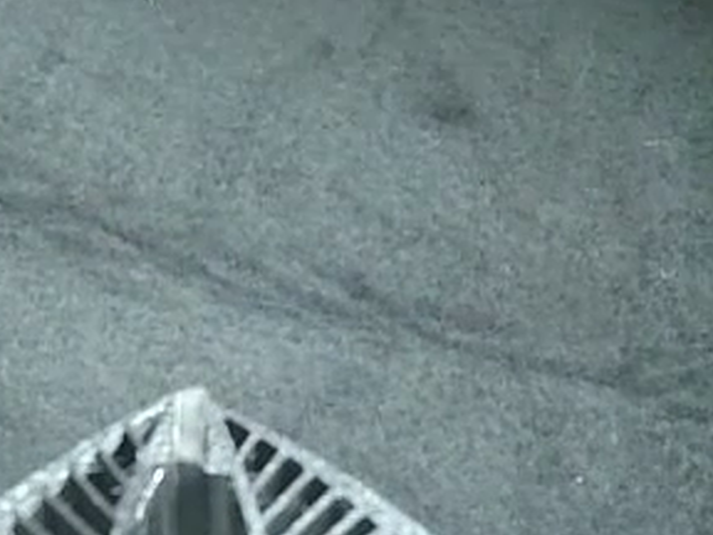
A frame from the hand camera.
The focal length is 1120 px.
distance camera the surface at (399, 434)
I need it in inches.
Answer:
7.9 in
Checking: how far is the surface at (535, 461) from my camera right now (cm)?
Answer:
20.7 cm
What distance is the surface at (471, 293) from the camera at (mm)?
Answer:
221 mm
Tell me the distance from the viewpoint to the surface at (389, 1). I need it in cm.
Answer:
25.3 cm
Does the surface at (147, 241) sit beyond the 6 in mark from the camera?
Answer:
yes
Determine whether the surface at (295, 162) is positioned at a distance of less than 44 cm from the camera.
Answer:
yes
